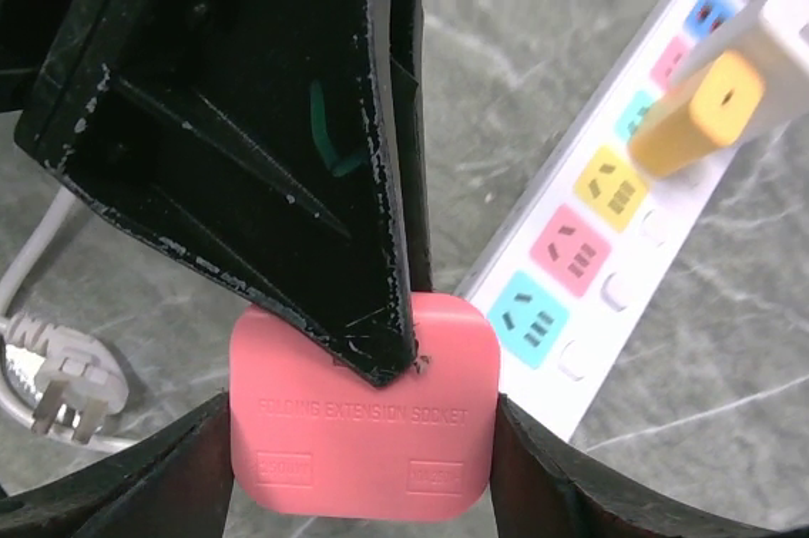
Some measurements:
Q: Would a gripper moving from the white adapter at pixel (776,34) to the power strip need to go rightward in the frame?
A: no
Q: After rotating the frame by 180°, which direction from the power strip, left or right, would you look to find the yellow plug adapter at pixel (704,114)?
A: left
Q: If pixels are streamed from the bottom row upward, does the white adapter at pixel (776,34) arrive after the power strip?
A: yes
